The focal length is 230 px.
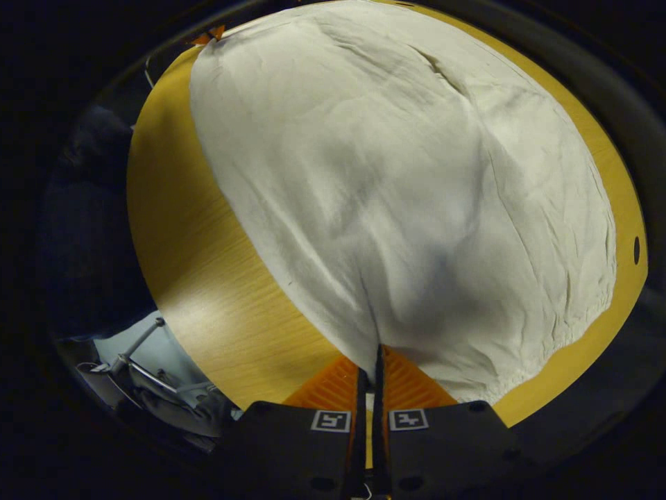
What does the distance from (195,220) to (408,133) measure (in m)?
0.14

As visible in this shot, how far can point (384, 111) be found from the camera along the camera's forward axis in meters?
0.10

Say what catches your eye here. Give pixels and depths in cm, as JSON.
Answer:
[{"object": "trousers", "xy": [403, 194], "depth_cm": 10.8}, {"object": "wooden table", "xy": [202, 277], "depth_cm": 13.3}]

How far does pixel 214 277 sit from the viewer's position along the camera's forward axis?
131 millimetres

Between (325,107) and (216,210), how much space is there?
0.315 feet

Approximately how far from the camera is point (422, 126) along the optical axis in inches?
4.02

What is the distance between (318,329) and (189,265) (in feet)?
0.34

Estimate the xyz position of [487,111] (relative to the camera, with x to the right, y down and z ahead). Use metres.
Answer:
(0.098, -0.110, 0.094)

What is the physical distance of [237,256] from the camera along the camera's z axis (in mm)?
127

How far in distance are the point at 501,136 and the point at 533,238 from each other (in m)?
0.08

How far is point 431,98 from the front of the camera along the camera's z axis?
99 millimetres

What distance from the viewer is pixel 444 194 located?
0.342ft

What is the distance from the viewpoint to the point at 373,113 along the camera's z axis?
0.344ft

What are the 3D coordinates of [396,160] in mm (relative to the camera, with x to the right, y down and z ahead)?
(32, -54, 106)

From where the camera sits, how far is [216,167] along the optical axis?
0.12 metres
